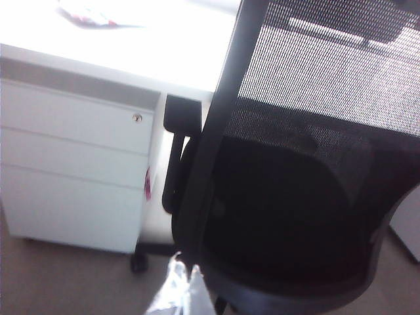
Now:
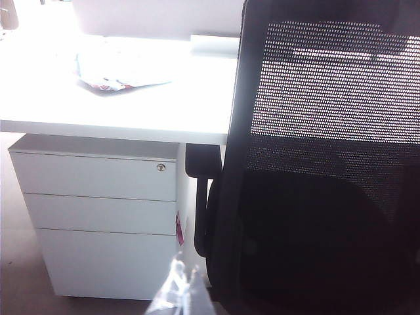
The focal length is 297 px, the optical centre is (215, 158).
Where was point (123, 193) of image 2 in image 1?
[93, 139]
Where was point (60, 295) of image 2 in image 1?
[15, 235]
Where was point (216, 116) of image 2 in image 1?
[203, 71]
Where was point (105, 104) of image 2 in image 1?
[84, 38]
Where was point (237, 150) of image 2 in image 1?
[222, 110]
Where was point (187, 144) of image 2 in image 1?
[168, 96]
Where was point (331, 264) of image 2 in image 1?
[291, 235]
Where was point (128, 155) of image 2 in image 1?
[103, 99]
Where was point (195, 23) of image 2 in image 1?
out of view
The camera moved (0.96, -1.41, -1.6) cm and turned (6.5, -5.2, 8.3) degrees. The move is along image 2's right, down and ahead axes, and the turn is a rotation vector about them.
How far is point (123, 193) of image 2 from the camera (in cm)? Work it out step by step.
Same point in image 1: (93, 139)
Lens distortion: small
Without the rotation = (93, 139) rotated by (-6.5, 5.2, -8.3) degrees = (124, 188)
Disparity in y = 188 - 193 = -5 px, too small to triangulate
Estimated depth ≈ 78.1 cm
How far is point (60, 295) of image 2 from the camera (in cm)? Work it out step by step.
Same point in image 1: (15, 235)
Lens distortion: small
Without the rotation = (15, 235) rotated by (-6.5, 5.2, -8.3) degrees = (60, 293)
Disparity in y = 293 - 295 = -2 px, too small to triangulate
Estimated depth ≈ 102.1 cm
